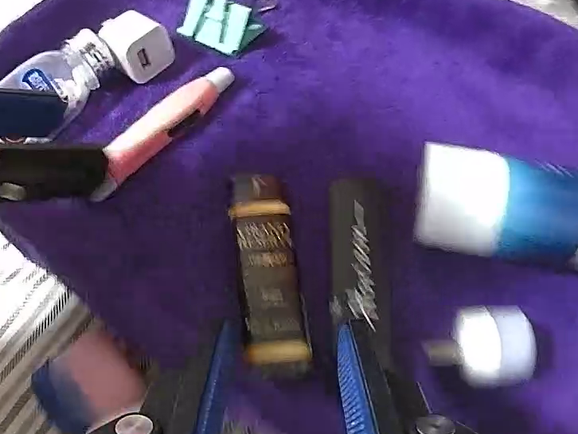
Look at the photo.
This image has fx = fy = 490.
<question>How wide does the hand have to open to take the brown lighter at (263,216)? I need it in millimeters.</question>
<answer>19</answer>
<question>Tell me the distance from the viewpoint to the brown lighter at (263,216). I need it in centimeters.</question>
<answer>18.1</answer>
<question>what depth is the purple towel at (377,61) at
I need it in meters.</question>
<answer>0.232</answer>
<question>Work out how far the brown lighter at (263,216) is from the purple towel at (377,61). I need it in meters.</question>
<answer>0.107</answer>
